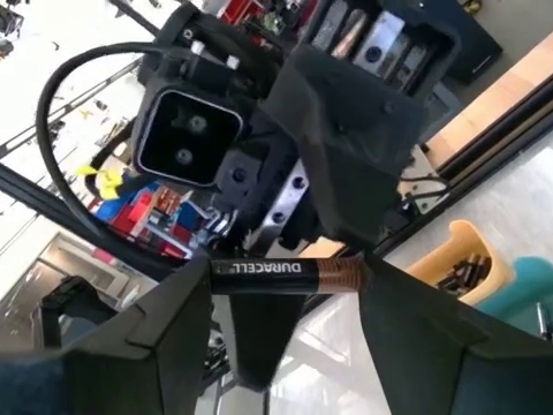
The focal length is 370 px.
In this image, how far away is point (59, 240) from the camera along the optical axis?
4453 mm

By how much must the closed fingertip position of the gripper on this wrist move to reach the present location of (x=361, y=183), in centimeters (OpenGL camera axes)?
(2.3, 2.5, -0.5)

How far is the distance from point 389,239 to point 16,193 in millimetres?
624

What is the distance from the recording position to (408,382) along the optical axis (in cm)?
8.0

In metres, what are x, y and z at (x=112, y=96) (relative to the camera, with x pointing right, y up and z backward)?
(-2.012, 1.361, -4.416)

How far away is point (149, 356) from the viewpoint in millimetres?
53

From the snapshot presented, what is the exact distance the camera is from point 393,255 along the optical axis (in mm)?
626

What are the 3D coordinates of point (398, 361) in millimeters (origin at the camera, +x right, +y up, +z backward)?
(27, -34, -84)

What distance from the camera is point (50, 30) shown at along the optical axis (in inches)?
151.07

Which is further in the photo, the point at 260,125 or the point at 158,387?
the point at 260,125

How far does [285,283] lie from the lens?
106 mm

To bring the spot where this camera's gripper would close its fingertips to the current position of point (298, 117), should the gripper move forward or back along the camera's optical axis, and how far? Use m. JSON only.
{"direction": "forward", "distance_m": 0.030}

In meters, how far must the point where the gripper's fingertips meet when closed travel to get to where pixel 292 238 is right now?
0.08

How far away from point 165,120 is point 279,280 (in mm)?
101

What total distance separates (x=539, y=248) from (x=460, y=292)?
0.317 feet

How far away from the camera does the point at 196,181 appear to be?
18.1 centimetres

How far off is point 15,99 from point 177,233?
210.9 cm

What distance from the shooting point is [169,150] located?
0.571 feet

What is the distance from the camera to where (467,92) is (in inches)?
85.80

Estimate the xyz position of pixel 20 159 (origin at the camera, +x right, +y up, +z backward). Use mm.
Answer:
(-2531, 472, -3486)

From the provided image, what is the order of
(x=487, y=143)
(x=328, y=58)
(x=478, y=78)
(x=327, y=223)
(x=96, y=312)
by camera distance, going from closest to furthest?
(x=327, y=223) < (x=328, y=58) < (x=487, y=143) < (x=96, y=312) < (x=478, y=78)

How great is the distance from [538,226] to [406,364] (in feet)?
1.52

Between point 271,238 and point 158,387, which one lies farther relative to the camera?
point 271,238

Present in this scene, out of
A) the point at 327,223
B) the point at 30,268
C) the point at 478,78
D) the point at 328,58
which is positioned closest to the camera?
the point at 327,223

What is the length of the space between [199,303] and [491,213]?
1.752 ft

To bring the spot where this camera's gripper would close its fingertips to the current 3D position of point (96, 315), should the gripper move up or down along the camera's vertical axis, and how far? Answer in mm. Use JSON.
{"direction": "down", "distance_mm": 236}
